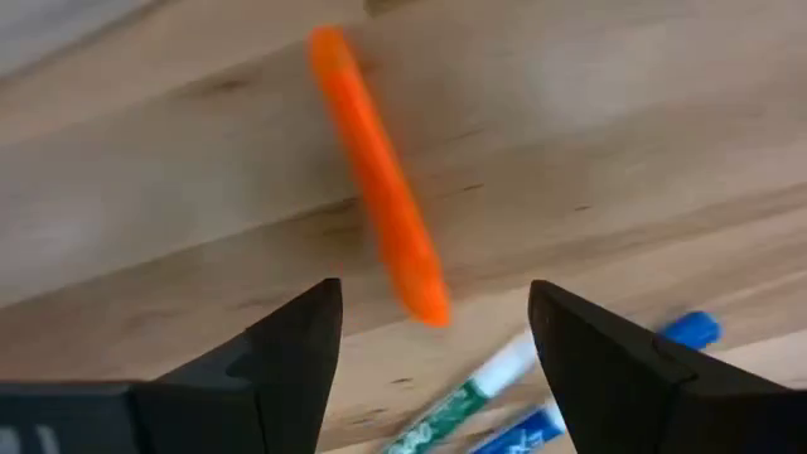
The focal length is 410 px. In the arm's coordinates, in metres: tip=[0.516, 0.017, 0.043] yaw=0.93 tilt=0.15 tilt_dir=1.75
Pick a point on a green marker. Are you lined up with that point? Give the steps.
Green marker: at (511, 363)
Spot straight below the gripper: (433, 277)
Gap right in the picture ≈ 0.030 m
Gap up in the picture ≈ -0.036 m
Picture right, in the arm's axes = (cos(yaw), sin(yaw)) = (cos(0.93), sin(0.93)) = (0.598, 0.802)
Picture up, in the arm's axes = (-sin(yaw), cos(yaw)) = (-0.802, 0.598)
Move = gap right × picture right + gap up × picture up = 0.030 × (0.598, 0.802) + (-0.036) × (-0.802, 0.598) = (0.047, 0.003) m
Goal = tip + move = (0.516, 0.017) + (0.047, 0.003) = (0.563, 0.020) m
Length of the move = √(0.047² + 0.003²) = 0.047 m
Lined up (within 0.02 m)? 0.047 ≥ 0.02, so no
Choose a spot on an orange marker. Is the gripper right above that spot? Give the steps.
Orange marker: at (407, 250)
Spot straight below the gripper: (433, 277)
Gap right in the picture ≈ -0.009 m
Gap up in the picture ≈ 0.010 m
Picture right, in the arm's axes = (cos(yaw), sin(yaw)) = (cos(0.93), sin(0.93)) = (0.598, 0.802)
Picture up, in the arm's axes = (-sin(yaw), cos(yaw)) = (-0.802, 0.598)
Move = gap right × picture right + gap up × picture up = -0.009 × (0.598, 0.802) + 0.010 × (-0.802, 0.598) = (-0.013, -0.001) m
Goal = tip + move = (0.516, 0.017) + (-0.013, -0.001) = (0.503, 0.016) m
Length of the move = √((-0.013)² + (-0.001)²) = 0.013 m
Lined up (within 0.02 m)? 0.013 < 0.02, so yes
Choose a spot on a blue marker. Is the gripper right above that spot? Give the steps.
Blue marker: at (694, 329)
Spot straight below the gripper: (433, 277)
Gap right in the picture ≈ 0.084 m
Gap up in the picture ≈ -0.019 m
Picture right, in the arm's axes = (cos(yaw), sin(yaw)) = (cos(0.93), sin(0.93)) = (0.598, 0.802)
Picture up, in the arm's axes = (-sin(yaw), cos(yaw)) = (-0.802, 0.598)
Move = gap right × picture right + gap up × picture up = 0.084 × (0.598, 0.802) + (-0.019) × (-0.802, 0.598) = (0.065, 0.056) m
Goal = tip + move = (0.516, 0.017) + (0.065, 0.056) = (0.581, 0.073) m
Length of the move = √(0.065² + 0.056²) = 0.086 m
Lined up (within 0.02 m)? 0.086 ≥ 0.02, so no
